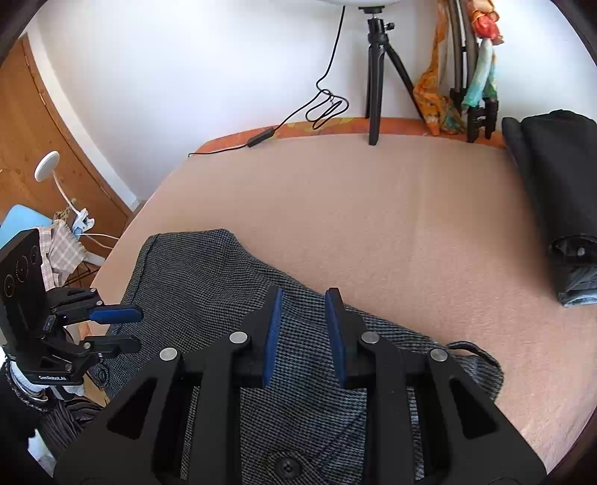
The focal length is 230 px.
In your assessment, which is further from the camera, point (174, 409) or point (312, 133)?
point (312, 133)

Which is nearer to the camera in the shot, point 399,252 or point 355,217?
point 399,252

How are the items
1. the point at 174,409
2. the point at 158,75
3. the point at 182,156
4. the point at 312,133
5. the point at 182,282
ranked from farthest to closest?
the point at 182,156
the point at 158,75
the point at 312,133
the point at 182,282
the point at 174,409

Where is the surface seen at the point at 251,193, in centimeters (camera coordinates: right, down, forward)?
(-7.1, -6.6, 33.3)

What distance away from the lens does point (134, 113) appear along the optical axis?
594 mm

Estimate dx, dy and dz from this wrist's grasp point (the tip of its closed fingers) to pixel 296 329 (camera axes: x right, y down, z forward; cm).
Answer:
(-0.3, 3.1, 3.3)

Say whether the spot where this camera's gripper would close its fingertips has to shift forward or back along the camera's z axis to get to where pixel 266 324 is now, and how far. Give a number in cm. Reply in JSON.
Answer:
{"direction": "back", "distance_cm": 3.9}

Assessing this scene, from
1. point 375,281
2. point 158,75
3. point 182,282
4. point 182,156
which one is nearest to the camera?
point 375,281

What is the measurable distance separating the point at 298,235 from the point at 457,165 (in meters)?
0.23

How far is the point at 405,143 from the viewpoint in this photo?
0.29 meters

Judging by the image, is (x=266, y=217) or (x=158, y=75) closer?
(x=266, y=217)

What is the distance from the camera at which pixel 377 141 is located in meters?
0.31

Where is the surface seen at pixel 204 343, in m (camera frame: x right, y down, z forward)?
(-0.086, 0.096, 0.183)

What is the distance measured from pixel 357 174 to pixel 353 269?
0.14 m

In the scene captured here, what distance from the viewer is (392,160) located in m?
0.28

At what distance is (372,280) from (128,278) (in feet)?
1.28

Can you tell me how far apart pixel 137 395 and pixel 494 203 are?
0.32 meters

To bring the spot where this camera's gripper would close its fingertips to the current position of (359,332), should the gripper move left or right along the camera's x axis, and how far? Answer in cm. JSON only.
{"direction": "right", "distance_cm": 2.3}

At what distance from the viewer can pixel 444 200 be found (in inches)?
8.42

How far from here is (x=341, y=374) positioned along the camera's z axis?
68 millimetres

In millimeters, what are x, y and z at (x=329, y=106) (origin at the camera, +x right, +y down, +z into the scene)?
(58, -252, 388)

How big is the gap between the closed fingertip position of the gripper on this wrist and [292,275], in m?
0.10

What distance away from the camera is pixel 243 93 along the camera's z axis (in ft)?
1.45

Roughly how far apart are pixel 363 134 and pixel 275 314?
337mm

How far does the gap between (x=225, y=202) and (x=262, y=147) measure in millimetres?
151

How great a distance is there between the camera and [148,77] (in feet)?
1.48

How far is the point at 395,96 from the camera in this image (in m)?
0.32
